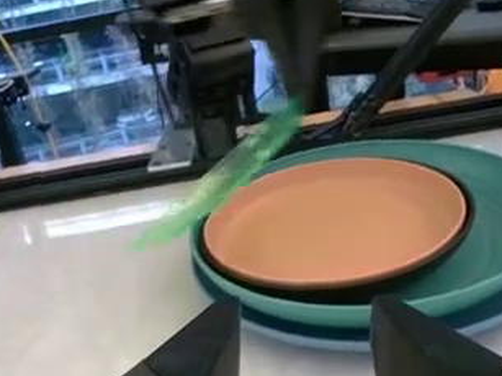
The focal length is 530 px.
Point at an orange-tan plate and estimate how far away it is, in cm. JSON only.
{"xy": [336, 224], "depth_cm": 38.7}
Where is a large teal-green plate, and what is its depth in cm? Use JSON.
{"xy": [499, 250], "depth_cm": 33.2}
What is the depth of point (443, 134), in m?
0.59
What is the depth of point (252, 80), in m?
0.57
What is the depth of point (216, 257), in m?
0.35
